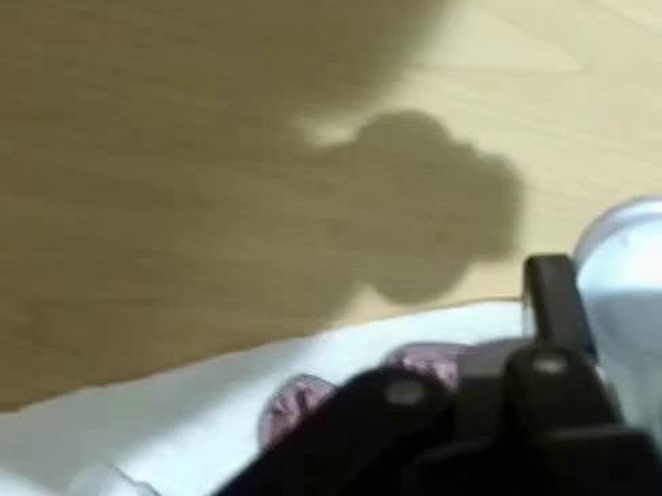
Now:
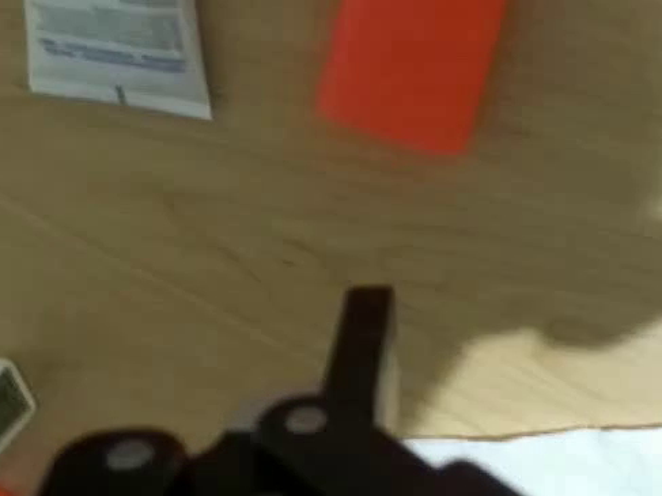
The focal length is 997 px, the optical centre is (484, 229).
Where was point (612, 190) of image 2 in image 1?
[34, 186]
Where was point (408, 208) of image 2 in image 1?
out of view
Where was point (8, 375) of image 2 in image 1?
out of view
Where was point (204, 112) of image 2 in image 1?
out of view
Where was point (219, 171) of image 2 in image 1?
out of view
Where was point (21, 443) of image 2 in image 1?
out of view
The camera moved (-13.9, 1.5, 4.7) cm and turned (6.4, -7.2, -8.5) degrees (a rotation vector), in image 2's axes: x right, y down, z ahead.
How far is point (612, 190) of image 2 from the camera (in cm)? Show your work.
In image 1: (34, 186)
Lens distortion: small
With the camera's turn undone = (34, 186) rotated by (-6.4, 7.2, 8.5) degrees = (180, 243)
Disparity in x = 180 - 612 = -432 px
Pixels from centre = 180 - 484 = -304 px
Depth = (focal length * move right - pixels from centre * move ahead) / disparity = (997 * (-13.9) - (-304) * 4.7) / (-432) = (-13858.3 - (-1428.8)) / (-432) = -12429.5 / (-432) = 28.8 cm
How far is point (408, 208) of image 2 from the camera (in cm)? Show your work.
In image 1: out of view, so can't triangulate
Depth ~ 29.6 cm
